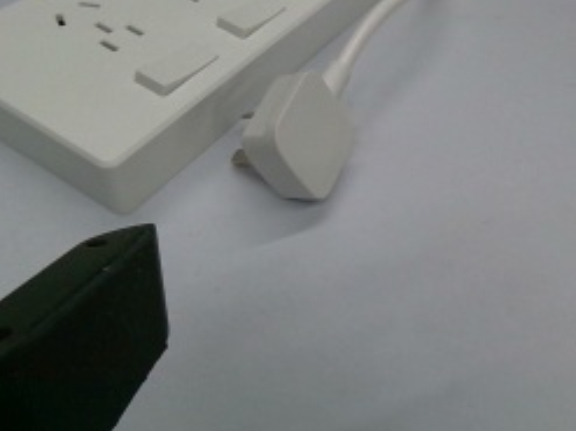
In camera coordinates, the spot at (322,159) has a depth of 18.0 centimeters.
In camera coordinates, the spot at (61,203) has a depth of 18.6 centimeters.
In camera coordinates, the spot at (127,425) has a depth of 14.3 centimeters.
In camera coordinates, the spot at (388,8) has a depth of 21.2 centimeters.
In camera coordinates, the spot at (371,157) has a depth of 20.7 centimeters.
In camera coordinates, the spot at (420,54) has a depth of 25.1 centimeters.
